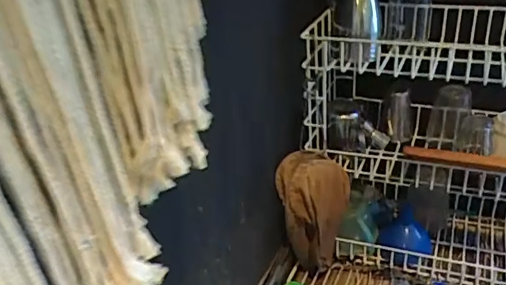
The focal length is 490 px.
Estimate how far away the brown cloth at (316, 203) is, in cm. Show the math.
Edges: (312, 151), (312, 271)
Real size: about 21.4 cm
Apparent size = 271 - 151 = 120 px
Distance = focal length * real size / apparent size = 490 * 21.4 / 120 = 87.4 cm
